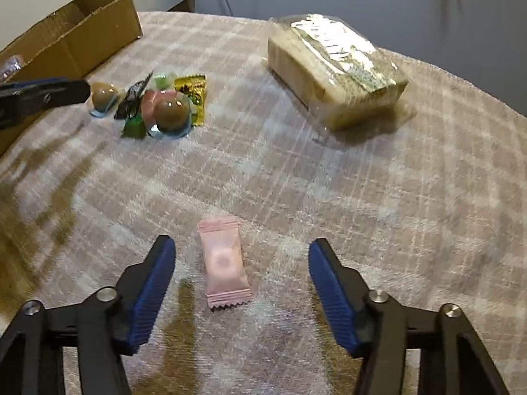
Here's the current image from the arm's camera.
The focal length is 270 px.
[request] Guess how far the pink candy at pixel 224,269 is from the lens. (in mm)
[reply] 135 millimeters.
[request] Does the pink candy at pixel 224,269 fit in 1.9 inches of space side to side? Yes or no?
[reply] Yes.
